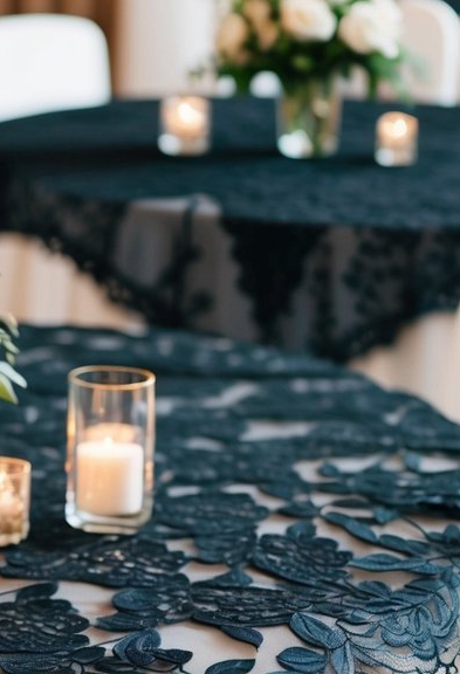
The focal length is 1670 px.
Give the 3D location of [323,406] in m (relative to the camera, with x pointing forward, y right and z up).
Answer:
(2.10, 0.12, -0.09)

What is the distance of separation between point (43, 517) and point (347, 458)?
381 millimetres

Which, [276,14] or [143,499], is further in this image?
[276,14]

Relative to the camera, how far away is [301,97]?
11.4 ft

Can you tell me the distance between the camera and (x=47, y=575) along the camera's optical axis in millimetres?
1570

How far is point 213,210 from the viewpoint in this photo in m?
3.04

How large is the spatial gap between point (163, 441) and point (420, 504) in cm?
35

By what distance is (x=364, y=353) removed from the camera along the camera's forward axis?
3.04 m

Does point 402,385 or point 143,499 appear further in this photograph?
point 402,385

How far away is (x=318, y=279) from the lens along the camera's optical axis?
117 inches

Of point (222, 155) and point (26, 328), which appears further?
point (222, 155)

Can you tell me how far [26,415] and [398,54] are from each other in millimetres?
1569

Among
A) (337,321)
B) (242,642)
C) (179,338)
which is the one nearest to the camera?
(242,642)

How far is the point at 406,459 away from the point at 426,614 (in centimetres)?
39

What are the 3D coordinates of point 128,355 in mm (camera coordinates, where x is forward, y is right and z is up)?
(2287, -139, -25)

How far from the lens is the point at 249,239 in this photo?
3003 mm

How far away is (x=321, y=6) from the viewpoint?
3.29 metres

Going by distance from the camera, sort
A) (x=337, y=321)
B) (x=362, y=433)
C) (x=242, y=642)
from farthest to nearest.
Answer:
1. (x=337, y=321)
2. (x=362, y=433)
3. (x=242, y=642)

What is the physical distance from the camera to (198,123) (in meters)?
3.51

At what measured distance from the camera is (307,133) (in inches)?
139

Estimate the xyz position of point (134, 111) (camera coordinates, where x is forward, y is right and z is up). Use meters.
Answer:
(4.06, -0.23, 0.55)

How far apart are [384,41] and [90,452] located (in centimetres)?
183

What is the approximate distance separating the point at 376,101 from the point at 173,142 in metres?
0.90
